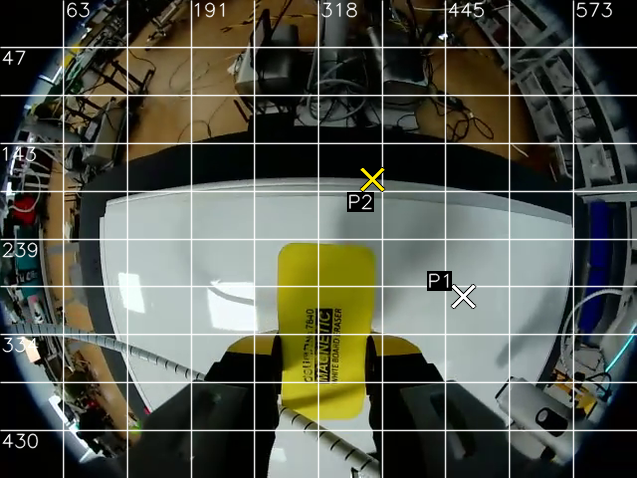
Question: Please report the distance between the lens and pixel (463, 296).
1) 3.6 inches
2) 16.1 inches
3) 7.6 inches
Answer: 3) 7.6 inches

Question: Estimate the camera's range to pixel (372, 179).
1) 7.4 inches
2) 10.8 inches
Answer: 1) 7.4 inches

